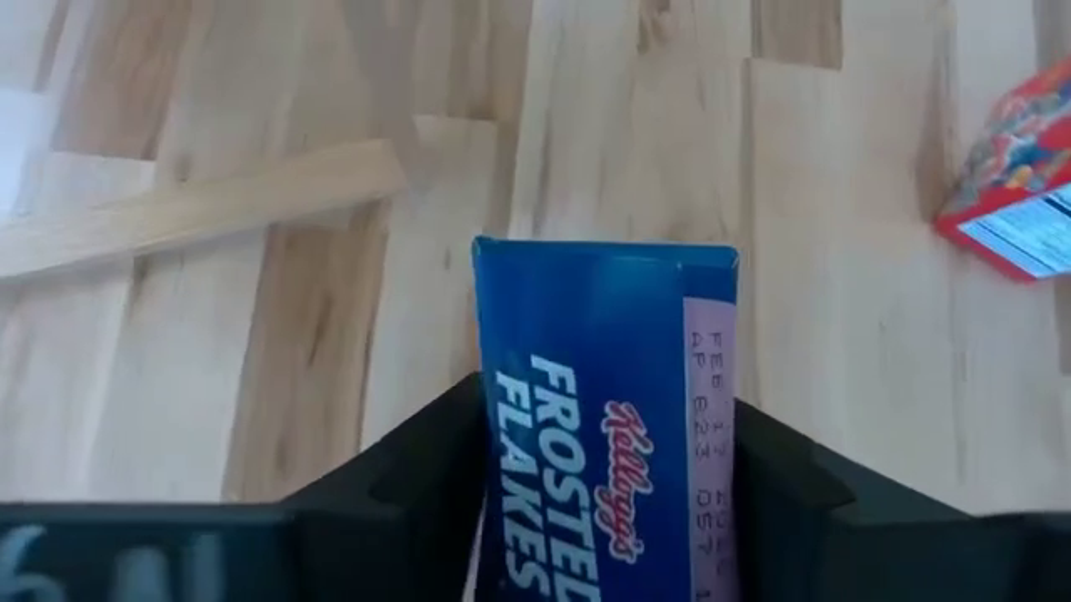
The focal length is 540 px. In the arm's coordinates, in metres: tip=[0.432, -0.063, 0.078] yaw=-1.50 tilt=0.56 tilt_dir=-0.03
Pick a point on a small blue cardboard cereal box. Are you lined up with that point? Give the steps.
Small blue cardboard cereal box: pixel (608, 316)
Where the gripper would land: (589, 400)
Gap right in the image ≈ -0.003 m
Gap up in the image ≈ 0.010 m
Image right, in the arm's axes = (cos(yaw), sin(yaw)) = (cos(-1.50), sin(-1.50)) = (0.071, -0.997)
Image up, in the arm's axes = (-sin(yaw), cos(yaw)) = (0.997, 0.071)
Move = gap right · image right + gap up · image up = -0.003 · (0.071, -0.997) + 0.010 · (0.997, 0.071) = (0.010, 0.004) m
Goal = tip + move = (0.432, -0.063) + (0.010, 0.004) = (0.442, -0.059) m
Distance to move = √(0.010² + 0.004²) = 0.011 m
Lined up (within 0.02 m)? 0.011 < 0.02, so yes
